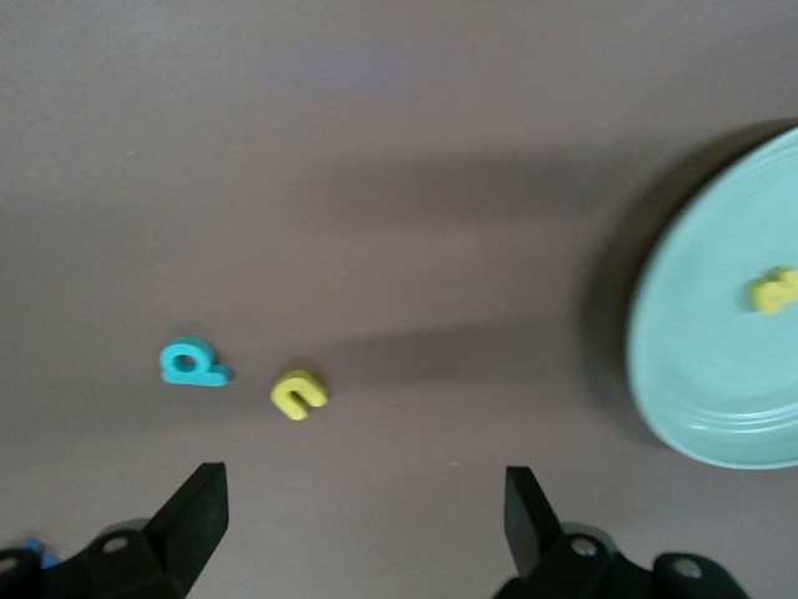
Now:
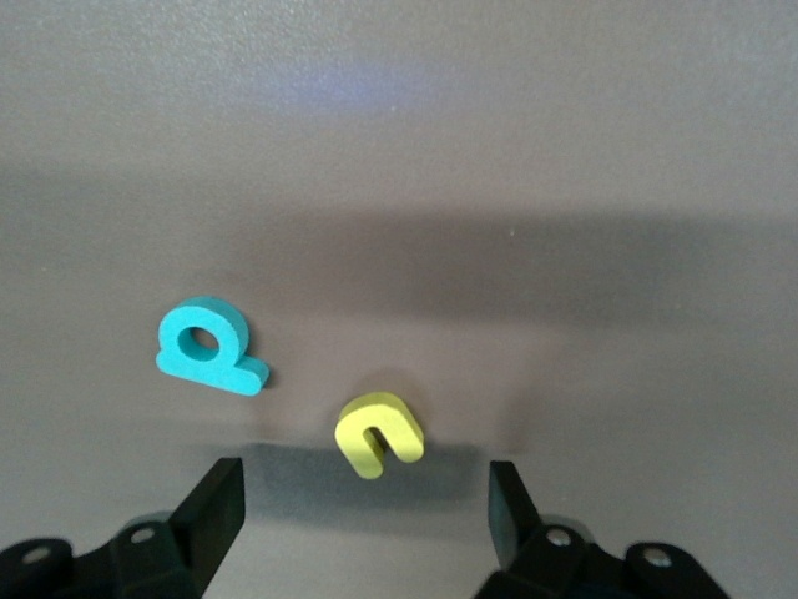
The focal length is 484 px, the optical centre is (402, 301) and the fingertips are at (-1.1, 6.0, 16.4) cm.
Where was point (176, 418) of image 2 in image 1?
[177, 407]
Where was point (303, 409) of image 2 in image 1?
[252, 387]
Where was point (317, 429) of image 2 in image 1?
[262, 397]
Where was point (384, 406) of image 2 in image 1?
[298, 378]
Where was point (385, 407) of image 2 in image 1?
[299, 379]
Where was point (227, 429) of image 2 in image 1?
[206, 408]
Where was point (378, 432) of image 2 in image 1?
[297, 393]
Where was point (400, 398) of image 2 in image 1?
[308, 372]
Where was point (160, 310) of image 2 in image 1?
[158, 346]
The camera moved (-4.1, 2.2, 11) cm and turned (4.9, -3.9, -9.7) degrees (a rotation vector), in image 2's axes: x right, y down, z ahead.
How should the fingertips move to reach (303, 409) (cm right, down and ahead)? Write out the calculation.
Same point in image 1: (252, 387)
Lens distortion: small
Corrected for the turn = (252, 387) rotated by (-4.9, 3.9, 9.7) degrees = (269, 404)
Shift in x = 269 − 303 = -34 px
Pixels from centre = 269 − 402 = -133 px
Depth = (focal length × move right − pixels from centre × move ahead) ÷ shift = (484 × (-4.1) − (-133) × 11) ÷ (-34) = (-1984.4 − (-1463)) ÷ (-34) = -521.4 ÷ (-34) = 15.3 cm
Right of the camera = (x − centre x) × depth ÷ focal length = (303 − 402) × 15.3 ÷ 484 = -3.1 cm
Down from the camera = (y − centre y) × depth ÷ focal length = (409 − 301) × 15.3 ÷ 484 = 3.4 cm
From the fingertips = (right, down, depth) − fingertips = (-3.1, 3.4, 15.3) − (-1.1, 6.0, 16.4) = (-2.0, -2.6, -1.1) cm
Between the fingers? no
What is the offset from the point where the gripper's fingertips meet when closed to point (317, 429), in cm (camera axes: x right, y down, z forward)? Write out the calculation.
Same point in image 1: (262, 397)
Lens distortion: small
Corrected for the turn = (262, 397) rotated by (-4.9, 3.9, 9.7) degrees = (277, 416)
Shift in x = 277 − 317 = -40 px
Pixels from centre = 277 − 402 = -125 px
Depth = (focal length × move right − pixels from centre × move ahead) ÷ shift = (484 × (-4.1) − (-125) × 11) ÷ (-40) = (-1984.4 − (-1375)) ÷ (-40) = -609.4 ÷ (-40) = 15.2 cm
Right of the camera = (x − centre x) × depth ÷ focal length = (317 − 402) × 15.2 ÷ 484 = -2.7 cm
Down from the camera = (y − centre y) × depth ÷ focal length = (429 − 301) × 15.2 ÷ 484 = 4.0 cm
From the fingertips = (right, down, depth) − fingertips = (-2.7, 4.0, 15.2) − (-1.1, 6.0, 16.4) = (-1.6, -2.0, -1.2) cm
Between the fingers? no
